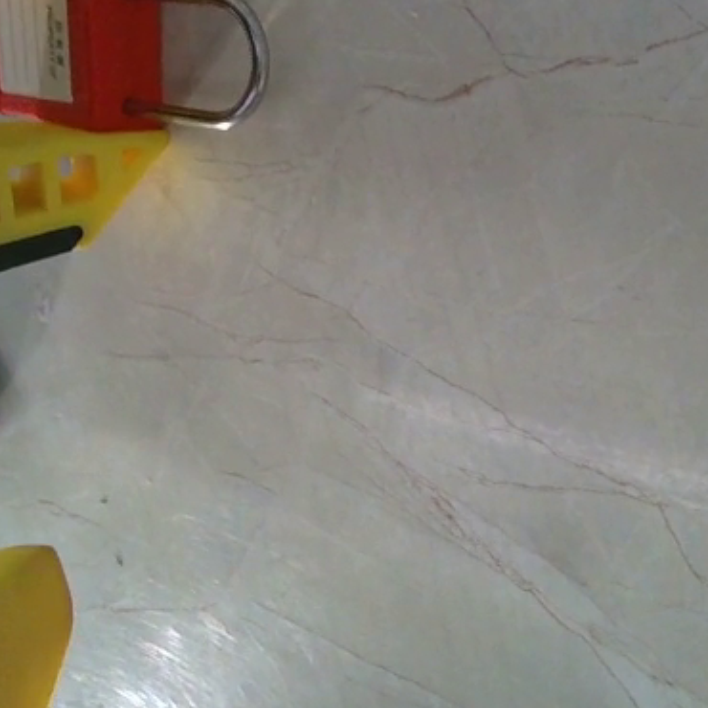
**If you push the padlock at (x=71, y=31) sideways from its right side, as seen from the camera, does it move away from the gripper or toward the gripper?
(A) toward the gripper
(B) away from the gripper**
B

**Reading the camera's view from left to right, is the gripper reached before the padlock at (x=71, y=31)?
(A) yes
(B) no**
B

